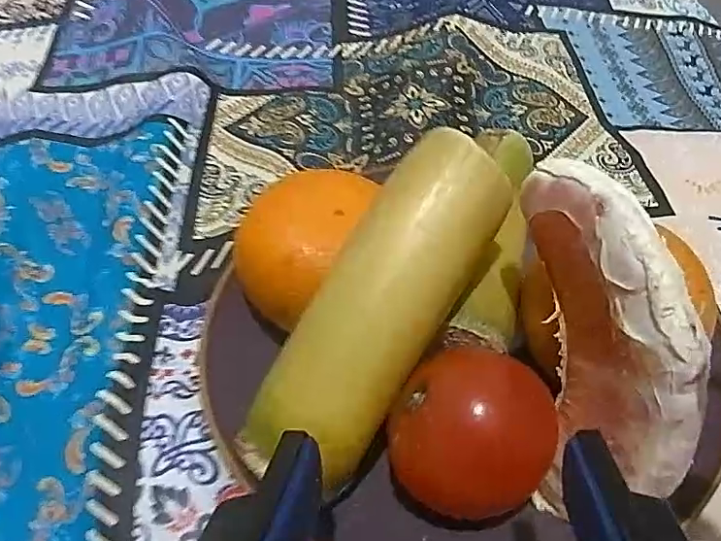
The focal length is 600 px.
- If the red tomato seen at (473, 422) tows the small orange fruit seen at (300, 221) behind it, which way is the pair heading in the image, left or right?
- Right.
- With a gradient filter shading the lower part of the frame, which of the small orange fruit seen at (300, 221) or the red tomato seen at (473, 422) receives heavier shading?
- The red tomato.
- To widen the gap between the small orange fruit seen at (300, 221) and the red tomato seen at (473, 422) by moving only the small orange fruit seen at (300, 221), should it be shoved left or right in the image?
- Left.
